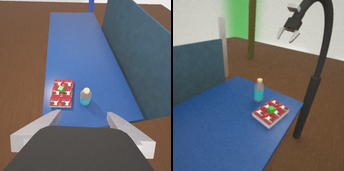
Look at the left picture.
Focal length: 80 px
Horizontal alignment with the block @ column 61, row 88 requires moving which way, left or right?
left
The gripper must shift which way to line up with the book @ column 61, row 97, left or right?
left
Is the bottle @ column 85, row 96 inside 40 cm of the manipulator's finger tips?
Yes.
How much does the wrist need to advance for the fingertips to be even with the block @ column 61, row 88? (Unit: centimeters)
35.8
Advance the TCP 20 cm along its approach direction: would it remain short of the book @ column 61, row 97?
Yes.
